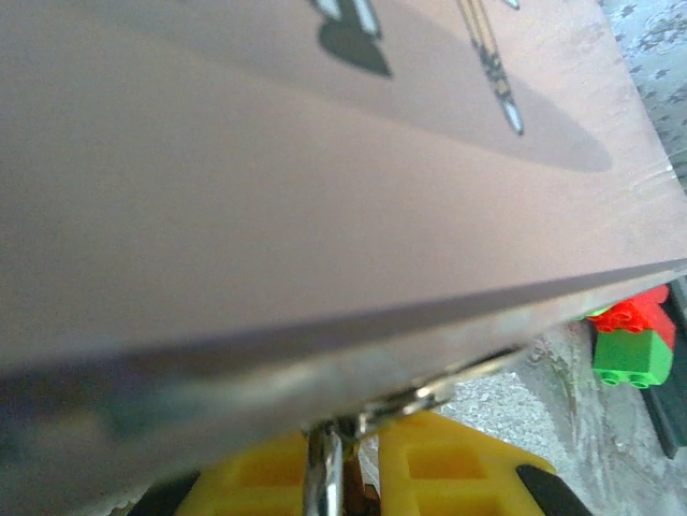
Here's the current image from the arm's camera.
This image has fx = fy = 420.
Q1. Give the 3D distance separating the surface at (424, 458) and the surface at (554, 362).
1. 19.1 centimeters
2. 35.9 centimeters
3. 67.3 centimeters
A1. 1. 19.1 centimeters

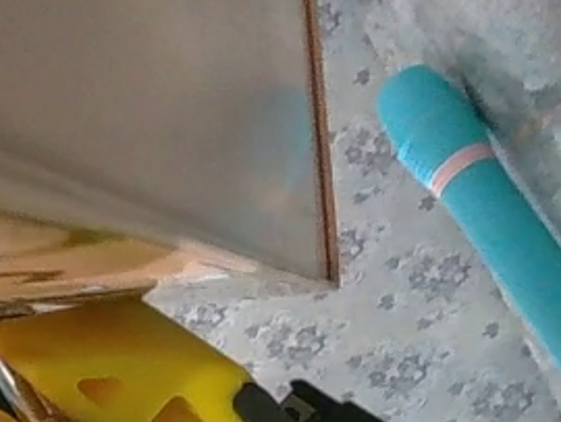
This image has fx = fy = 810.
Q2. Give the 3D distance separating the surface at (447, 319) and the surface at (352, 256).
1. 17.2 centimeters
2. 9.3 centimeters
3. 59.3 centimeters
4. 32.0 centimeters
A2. 2. 9.3 centimeters

